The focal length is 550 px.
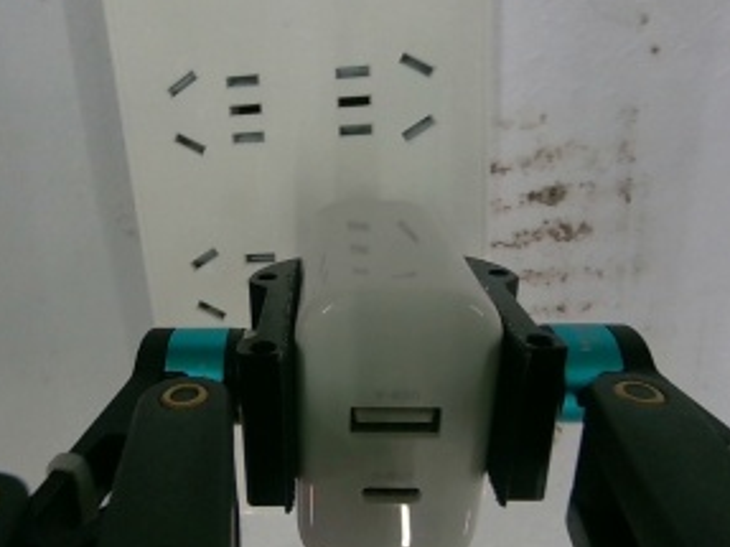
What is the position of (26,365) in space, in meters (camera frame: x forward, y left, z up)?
(0.178, 0.114, -0.031)

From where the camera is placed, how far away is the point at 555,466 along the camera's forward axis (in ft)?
0.605

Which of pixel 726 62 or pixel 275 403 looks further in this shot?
pixel 726 62

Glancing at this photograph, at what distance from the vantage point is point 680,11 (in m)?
0.146

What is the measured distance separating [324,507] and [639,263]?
0.121 metres

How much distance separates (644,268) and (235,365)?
0.427ft

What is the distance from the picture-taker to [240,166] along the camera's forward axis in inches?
5.13

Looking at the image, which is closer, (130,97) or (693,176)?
(130,97)

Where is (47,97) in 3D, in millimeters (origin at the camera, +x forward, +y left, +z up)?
(153, 93, 51)

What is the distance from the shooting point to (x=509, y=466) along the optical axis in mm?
83

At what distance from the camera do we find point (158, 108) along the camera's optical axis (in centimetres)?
12.7

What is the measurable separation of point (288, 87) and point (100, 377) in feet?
0.387

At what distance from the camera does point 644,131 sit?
15.5 centimetres

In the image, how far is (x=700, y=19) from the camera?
147 mm

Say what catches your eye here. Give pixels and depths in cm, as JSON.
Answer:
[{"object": "white USB charger", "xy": [392, 474], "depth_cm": 8.6}]

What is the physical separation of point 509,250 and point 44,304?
147mm

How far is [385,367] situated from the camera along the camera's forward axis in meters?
0.079
